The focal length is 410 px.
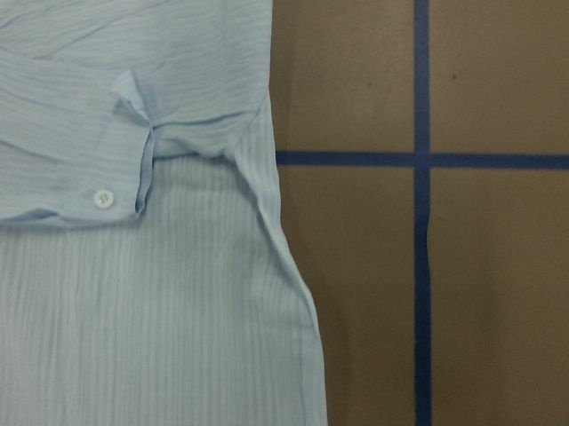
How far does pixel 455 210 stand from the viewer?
0.834ft

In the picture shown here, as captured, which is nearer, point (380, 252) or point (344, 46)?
point (380, 252)

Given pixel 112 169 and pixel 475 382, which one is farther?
pixel 112 169

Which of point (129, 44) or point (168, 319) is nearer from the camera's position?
point (168, 319)

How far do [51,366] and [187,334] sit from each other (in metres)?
0.089

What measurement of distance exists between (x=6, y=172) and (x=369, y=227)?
0.245 m

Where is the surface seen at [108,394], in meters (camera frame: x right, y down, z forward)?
(-0.109, 0.113, 0.252)

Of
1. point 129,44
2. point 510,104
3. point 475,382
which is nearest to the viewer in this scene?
point 475,382

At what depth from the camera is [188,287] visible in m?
0.259

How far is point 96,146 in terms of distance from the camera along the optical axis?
275mm

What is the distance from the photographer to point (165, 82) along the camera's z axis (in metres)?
0.278

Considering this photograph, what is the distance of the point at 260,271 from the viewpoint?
0.255 metres

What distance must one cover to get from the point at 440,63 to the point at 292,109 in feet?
0.333

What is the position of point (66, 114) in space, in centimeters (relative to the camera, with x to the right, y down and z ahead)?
(-15.0, -6.6, 28.1)

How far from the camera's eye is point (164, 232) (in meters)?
0.265

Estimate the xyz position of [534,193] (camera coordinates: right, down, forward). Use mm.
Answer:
(153, -11, 252)

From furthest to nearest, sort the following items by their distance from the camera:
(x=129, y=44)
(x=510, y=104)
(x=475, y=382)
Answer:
1. (x=129, y=44)
2. (x=510, y=104)
3. (x=475, y=382)

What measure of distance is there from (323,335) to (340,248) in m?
0.054

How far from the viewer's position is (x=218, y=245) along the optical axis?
260 millimetres

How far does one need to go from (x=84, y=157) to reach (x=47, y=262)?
0.073 meters

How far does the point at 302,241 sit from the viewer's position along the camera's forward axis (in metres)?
0.259

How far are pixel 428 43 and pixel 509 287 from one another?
0.540ft

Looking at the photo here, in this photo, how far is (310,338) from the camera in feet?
0.790
